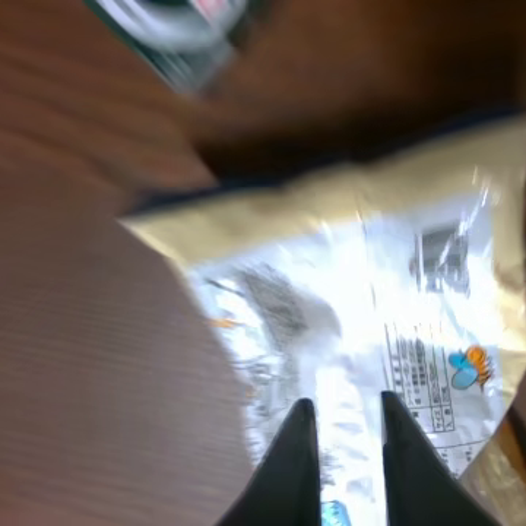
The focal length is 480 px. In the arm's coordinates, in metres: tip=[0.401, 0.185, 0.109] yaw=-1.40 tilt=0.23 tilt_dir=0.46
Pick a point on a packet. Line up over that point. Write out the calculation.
Packet: pixel (349, 269)
Where the gripper would land: (351, 296)
Error right in the picture ≈ 0.000 m
Error up in the picture ≈ 0.011 m
Picture right, in the arm's axes = (cos(yaw), sin(yaw)) = (cos(-1.40), sin(-1.40)) = (0.170, -0.985)
Picture up, in the arm's axes = (-sin(yaw), cos(yaw)) = (0.985, 0.170)
Move = error right × picture right + error up × picture up = 0.000 × (0.170, -0.985) + 0.011 × (0.985, 0.170) = (0.011, 0.002) m
New position = tip + move = (0.401, 0.185) + (0.011, 0.002) = (0.412, 0.187) m
Length of the move = √(0.011² + 0.002²) = 0.011 m
Lined up before the move (within 0.02 m)? 0.011 < 0.02, so yes
